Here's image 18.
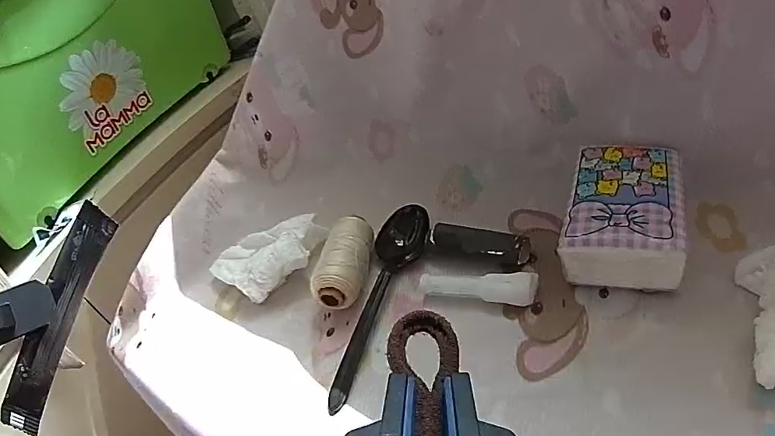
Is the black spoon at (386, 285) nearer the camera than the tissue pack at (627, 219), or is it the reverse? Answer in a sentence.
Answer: That would be the tissue pack.
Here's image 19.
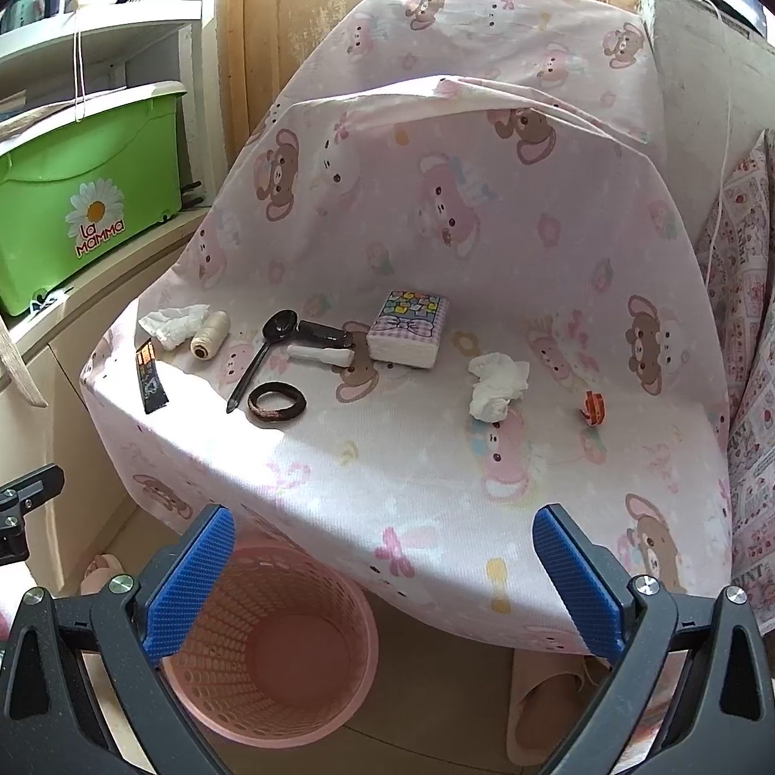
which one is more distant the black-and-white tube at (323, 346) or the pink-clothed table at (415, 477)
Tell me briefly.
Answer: The black-and-white tube.
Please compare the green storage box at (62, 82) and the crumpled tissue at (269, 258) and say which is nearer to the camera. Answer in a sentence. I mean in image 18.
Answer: I'd say the crumpled tissue.
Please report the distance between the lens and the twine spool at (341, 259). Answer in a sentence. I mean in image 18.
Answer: It's 0.23 m away.
